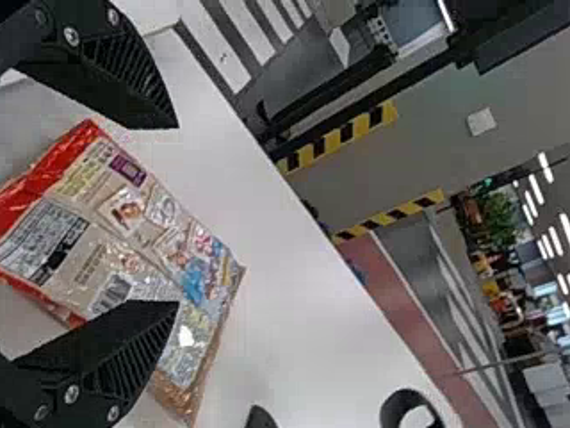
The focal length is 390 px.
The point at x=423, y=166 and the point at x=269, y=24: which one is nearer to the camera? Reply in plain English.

For the point at x=423, y=166 versus the point at x=269, y=24, closer to the camera is the point at x=423, y=166.

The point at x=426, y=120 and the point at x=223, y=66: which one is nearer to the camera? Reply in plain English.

For the point at x=426, y=120 versus the point at x=223, y=66, closer to the camera is the point at x=426, y=120.

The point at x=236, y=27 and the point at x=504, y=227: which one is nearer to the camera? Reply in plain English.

For the point at x=236, y=27 versus the point at x=504, y=227, closer to the camera is the point at x=236, y=27.

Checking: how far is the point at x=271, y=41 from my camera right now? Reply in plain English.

The distance between the lens and the point at x=271, y=41 is 3.66 m.

